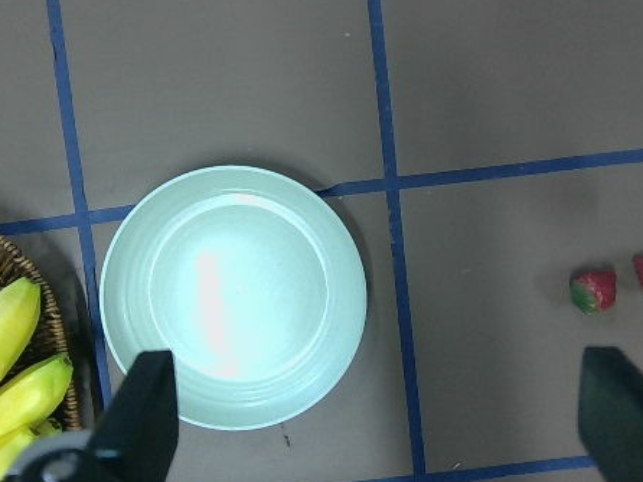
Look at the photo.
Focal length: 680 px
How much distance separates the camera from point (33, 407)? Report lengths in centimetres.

47.0 cm

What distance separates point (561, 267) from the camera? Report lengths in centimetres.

52.5 cm

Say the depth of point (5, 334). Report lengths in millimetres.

459 mm

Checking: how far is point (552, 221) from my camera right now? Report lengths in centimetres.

52.0 cm

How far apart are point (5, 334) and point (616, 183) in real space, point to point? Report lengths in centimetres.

45.6 cm

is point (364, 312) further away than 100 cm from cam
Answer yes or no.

no

